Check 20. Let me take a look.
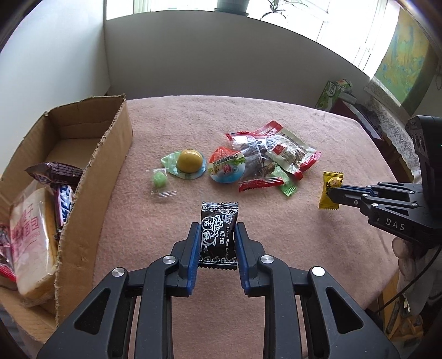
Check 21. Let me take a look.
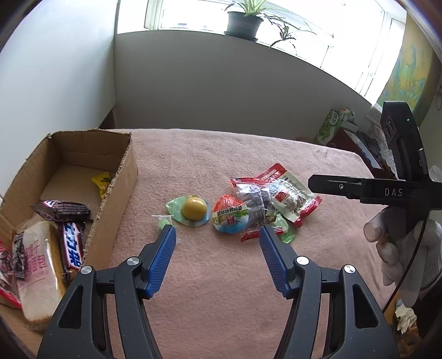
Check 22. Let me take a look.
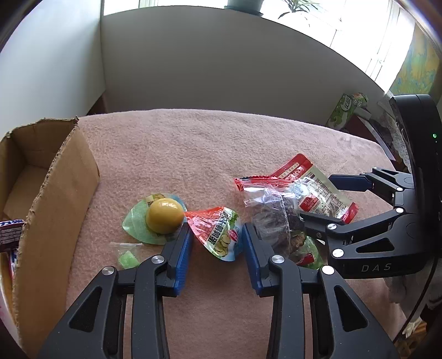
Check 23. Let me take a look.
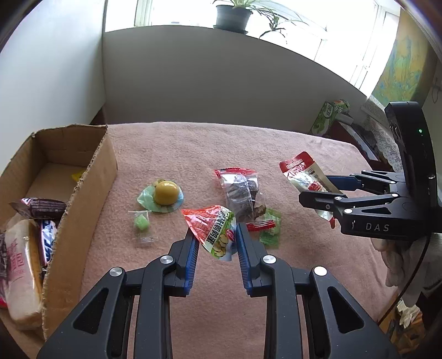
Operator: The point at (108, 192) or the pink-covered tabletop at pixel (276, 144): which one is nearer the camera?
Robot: the point at (108, 192)
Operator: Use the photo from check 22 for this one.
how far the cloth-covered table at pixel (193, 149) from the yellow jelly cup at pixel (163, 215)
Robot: 8.6 centimeters
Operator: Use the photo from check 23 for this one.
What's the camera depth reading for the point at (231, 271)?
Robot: 14.6 centimeters
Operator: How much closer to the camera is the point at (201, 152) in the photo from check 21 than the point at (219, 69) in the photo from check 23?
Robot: 30.6 centimeters
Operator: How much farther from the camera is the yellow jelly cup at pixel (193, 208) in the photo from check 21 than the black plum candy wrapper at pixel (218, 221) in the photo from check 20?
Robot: 6.7 centimeters
